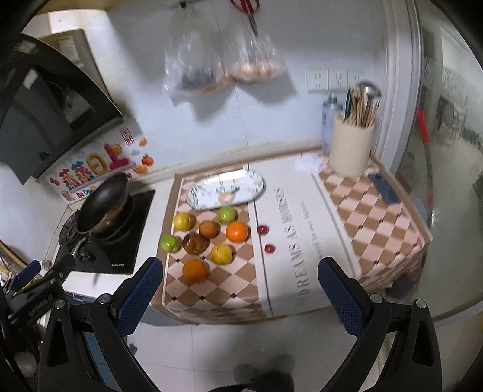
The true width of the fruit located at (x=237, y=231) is 66 mm.
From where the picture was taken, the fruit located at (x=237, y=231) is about 502 mm away.
